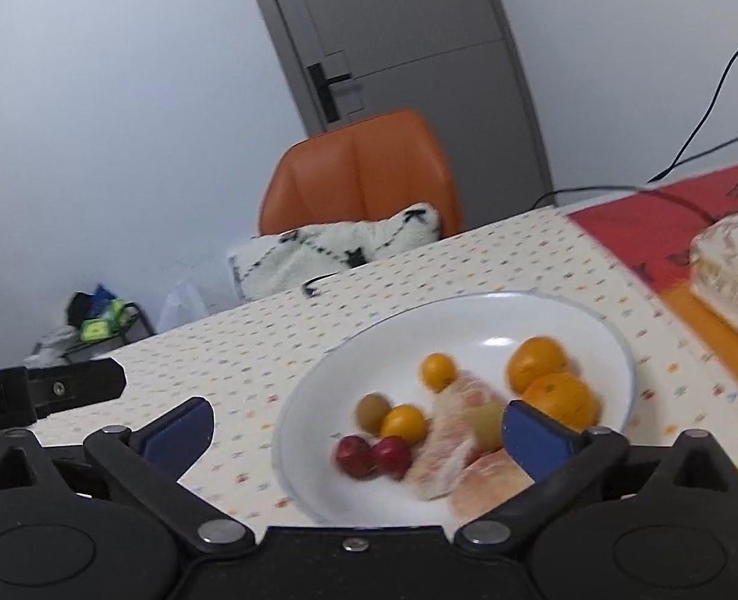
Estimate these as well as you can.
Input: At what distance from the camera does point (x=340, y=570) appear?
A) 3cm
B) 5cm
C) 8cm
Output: B
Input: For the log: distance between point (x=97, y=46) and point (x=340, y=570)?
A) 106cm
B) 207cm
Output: B
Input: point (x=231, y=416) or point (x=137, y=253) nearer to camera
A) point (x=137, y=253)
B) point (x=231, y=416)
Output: B
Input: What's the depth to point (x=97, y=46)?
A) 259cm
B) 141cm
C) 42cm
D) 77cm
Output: B
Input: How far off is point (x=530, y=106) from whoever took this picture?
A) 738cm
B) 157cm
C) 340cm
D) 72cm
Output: B
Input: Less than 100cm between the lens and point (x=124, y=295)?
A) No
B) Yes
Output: A
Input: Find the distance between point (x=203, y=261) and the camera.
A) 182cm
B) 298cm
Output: A
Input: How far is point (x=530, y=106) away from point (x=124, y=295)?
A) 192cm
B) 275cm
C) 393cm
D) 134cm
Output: A
